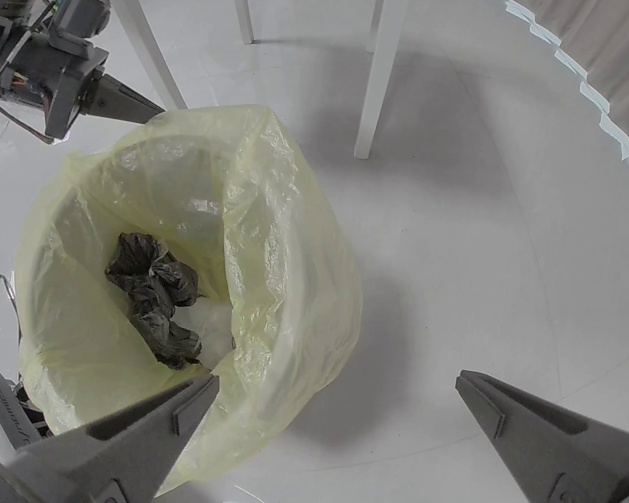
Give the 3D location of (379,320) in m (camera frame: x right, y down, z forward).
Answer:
(0.094, 0.102, 0.366)

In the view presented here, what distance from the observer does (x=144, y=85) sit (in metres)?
0.552

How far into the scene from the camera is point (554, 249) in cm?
39.1

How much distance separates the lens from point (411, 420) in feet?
1.047

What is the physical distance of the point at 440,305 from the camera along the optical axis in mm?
370

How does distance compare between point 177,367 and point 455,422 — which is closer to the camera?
point 177,367

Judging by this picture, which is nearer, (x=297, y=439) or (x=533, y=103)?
(x=297, y=439)

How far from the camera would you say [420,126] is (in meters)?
0.477

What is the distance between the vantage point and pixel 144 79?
56.1 cm

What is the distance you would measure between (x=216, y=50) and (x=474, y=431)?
1.016 m

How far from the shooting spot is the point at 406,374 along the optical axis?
34.1 cm

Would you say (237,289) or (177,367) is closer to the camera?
(237,289)

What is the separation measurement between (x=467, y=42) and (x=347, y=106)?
0.574 m

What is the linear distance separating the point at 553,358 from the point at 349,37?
89.4cm

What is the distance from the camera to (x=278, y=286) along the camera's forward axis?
0.425ft

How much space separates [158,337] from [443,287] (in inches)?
15.45

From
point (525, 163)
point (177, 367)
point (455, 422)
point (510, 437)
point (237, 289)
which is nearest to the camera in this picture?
point (510, 437)

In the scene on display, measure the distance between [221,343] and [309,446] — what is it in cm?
19.3

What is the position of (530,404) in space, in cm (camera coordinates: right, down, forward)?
(5.9, 4.3, 5.1)

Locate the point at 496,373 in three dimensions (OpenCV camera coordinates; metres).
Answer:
(0.288, 0.197, 0.332)

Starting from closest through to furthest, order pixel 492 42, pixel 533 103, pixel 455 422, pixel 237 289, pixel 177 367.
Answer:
pixel 237 289 → pixel 177 367 → pixel 455 422 → pixel 533 103 → pixel 492 42

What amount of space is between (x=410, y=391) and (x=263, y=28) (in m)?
0.946

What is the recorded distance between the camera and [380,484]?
11.45 inches
